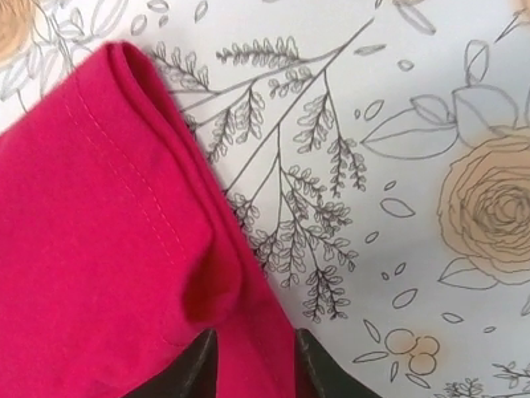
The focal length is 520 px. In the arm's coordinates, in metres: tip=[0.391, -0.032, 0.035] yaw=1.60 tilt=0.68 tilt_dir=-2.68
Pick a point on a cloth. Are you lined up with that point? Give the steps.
Cloth: pixel (77, 252)
Where the gripper would land if lowered vertically: (277, 315)
Offset right in the image ≈ -0.073 m
Offset up in the image ≈ 0.017 m
Image right, in the arm's axes = (cos(yaw), sin(yaw)) = (cos(1.60), sin(1.60)) = (-0.029, 1.000)
Image up, in the arm's axes = (-sin(yaw), cos(yaw)) = (-1.000, -0.029)
Move = offset right * image right + offset up * image up = -0.073 * (-0.029, 1.000) + 0.017 * (-1.000, -0.029) = (-0.015, -0.073) m
Target = tip + move = (0.391, -0.032) + (-0.015, -0.073) = (0.376, -0.105) m
Length of the move = sqrt((-0.015)^2 + (-0.073)^2) = 0.075 m
Lined up (within 0.02 m)? 0.075 >= 0.02, so no
